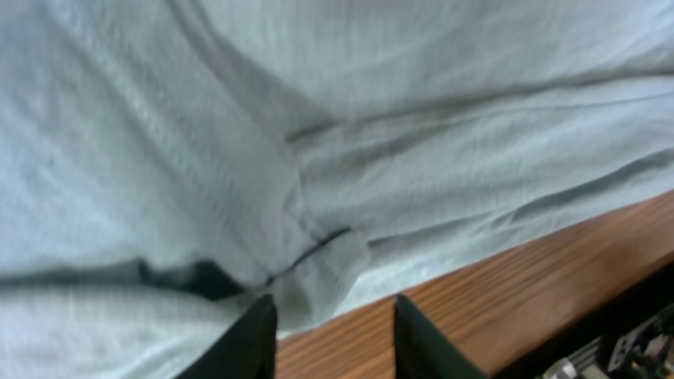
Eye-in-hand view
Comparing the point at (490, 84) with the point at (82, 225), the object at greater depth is the point at (490, 84).
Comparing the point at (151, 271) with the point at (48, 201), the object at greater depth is the point at (151, 271).
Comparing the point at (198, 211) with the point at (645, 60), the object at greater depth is the point at (645, 60).
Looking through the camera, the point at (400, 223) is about 16.1 centimeters away.
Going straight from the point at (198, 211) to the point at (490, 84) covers 12.7 centimeters.
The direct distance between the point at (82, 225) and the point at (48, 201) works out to 1.2 centimeters.
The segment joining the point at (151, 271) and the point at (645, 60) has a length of 24.8 centimeters.
